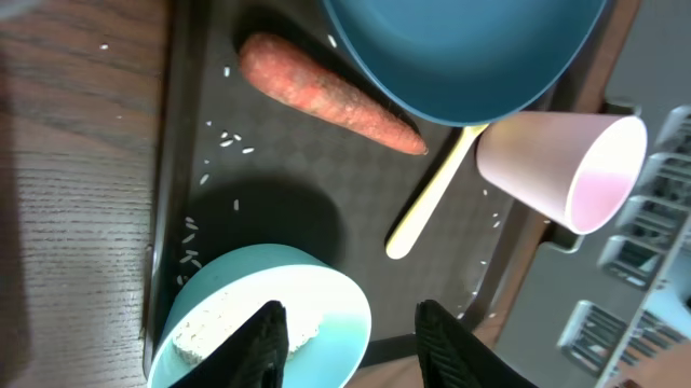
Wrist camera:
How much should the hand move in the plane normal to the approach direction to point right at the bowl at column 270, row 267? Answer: Left by 3.6 cm, down by 3.4 cm
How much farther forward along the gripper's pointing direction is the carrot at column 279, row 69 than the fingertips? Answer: ~9.5 cm
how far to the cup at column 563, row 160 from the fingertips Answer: ~17.6 cm
